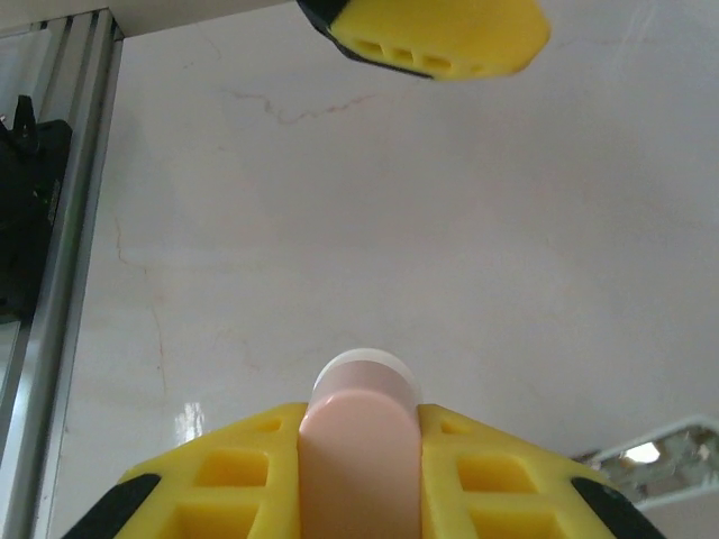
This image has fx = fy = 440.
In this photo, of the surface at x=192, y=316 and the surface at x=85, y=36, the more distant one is the surface at x=85, y=36.
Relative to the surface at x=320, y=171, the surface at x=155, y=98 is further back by 0.075 metres.
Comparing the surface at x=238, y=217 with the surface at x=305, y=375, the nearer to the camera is the surface at x=305, y=375.
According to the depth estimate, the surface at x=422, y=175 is 0.317 metres from the camera.
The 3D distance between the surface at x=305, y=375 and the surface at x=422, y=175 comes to 0.164 metres.
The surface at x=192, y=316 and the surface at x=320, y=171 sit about 0.139 metres from each other.
